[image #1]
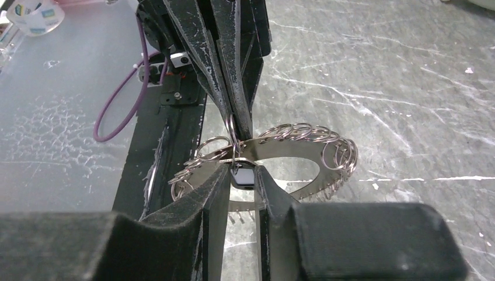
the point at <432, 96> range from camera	38.9 cm
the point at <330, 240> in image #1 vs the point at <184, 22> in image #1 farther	the point at <184, 22> in image #1
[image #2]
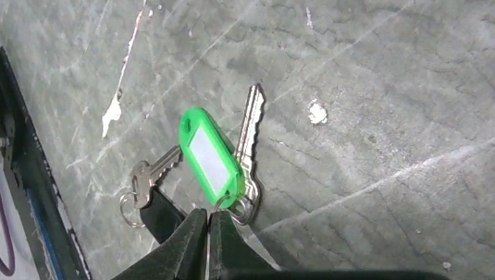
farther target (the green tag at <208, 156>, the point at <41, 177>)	the point at <41, 177>
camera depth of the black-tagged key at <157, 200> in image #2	20.0 cm
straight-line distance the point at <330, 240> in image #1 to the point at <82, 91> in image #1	59.6 cm
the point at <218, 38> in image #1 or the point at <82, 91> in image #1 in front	the point at <218, 38> in image #1
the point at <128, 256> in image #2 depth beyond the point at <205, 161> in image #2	7.1 cm
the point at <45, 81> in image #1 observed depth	53.5 cm
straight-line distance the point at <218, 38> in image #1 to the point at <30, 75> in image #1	63.2 cm
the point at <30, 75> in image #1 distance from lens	55.5 cm
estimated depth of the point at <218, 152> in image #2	16.0 cm
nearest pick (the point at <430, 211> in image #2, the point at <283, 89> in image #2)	the point at <430, 211> in image #2
